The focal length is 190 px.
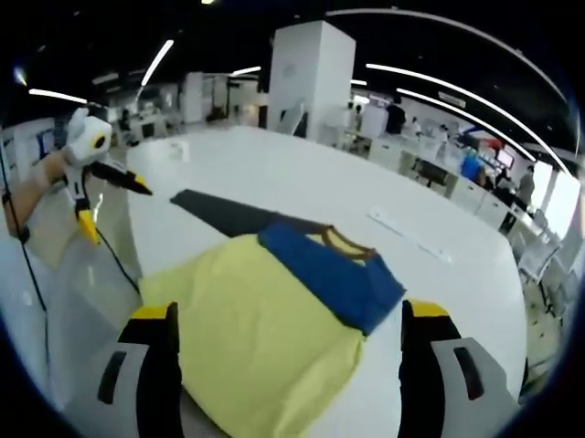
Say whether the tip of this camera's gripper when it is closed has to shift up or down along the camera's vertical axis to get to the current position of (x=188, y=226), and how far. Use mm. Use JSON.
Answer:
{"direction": "up", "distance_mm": 38}

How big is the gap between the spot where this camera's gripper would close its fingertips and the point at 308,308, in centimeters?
18.7

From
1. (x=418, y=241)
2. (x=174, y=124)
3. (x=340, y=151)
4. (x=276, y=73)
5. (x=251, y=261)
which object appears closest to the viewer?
(x=251, y=261)

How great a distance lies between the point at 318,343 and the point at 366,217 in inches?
15.67

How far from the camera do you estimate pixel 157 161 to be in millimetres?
817

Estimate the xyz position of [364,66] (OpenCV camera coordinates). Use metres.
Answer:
(2.048, -4.201, 3.747)

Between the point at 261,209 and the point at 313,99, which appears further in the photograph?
the point at 313,99

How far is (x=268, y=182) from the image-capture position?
26.23 inches

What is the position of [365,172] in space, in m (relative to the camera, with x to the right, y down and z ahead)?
(0.371, -0.229, 0.877)

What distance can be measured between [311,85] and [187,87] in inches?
166.90

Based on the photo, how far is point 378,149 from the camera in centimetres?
212.5

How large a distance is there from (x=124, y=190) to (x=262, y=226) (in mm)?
612

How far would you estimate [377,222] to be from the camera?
1.716 feet

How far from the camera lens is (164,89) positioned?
3.68 meters

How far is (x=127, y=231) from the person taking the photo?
1.258ft

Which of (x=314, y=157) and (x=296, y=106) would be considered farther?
(x=296, y=106)

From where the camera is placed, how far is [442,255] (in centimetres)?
41.4

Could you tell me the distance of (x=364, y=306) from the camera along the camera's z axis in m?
0.29

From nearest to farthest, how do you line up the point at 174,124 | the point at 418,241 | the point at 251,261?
the point at 251,261 → the point at 418,241 → the point at 174,124

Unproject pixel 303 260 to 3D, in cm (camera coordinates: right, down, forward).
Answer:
(2.9, 8.1, 37.8)

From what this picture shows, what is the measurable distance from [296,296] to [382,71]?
636.6cm

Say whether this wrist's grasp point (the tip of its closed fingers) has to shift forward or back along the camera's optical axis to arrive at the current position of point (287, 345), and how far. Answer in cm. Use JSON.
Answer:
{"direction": "forward", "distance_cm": 10.8}

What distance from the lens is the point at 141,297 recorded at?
9.91 inches

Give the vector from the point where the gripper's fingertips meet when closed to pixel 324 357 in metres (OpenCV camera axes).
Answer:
(0.037, 0.134, 0.087)

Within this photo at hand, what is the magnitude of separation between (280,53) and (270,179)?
318.5 centimetres

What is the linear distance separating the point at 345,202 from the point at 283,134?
3.534ft

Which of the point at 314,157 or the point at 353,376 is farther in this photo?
the point at 314,157
